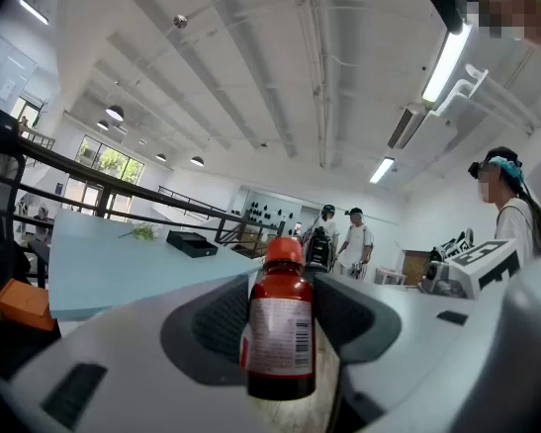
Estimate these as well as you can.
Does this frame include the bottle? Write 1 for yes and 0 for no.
1
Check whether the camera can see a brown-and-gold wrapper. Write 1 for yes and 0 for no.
0
